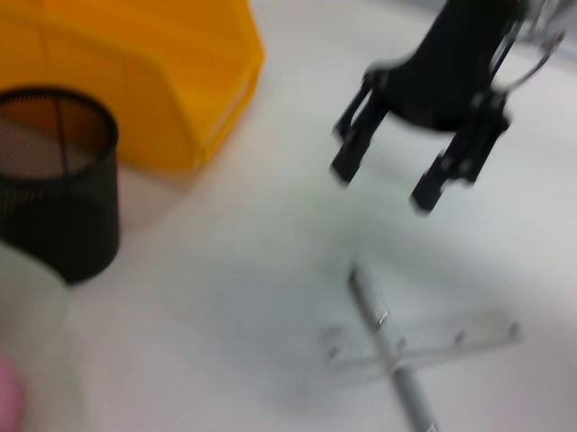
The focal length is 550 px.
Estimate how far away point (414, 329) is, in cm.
37.8
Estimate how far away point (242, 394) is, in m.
0.333
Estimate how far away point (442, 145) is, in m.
0.533
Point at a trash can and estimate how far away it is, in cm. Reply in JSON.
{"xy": [59, 135], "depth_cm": 35.8}
